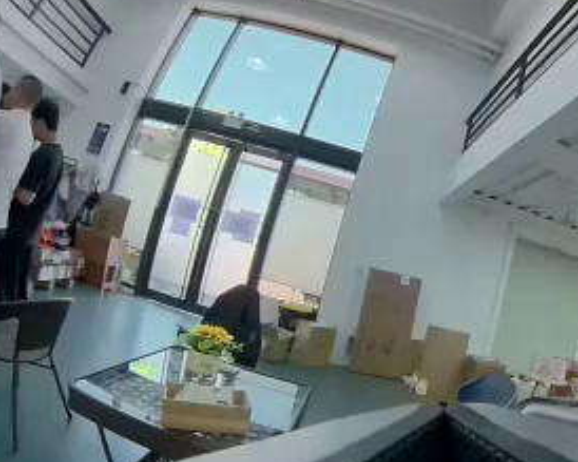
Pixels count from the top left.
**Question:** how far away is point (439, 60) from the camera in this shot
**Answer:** Approximately 4.14 m.

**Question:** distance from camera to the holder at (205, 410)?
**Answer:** The camera is 0.82 m from the holder at (205, 410).

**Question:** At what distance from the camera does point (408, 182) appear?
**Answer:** Estimated at 4.00 m.

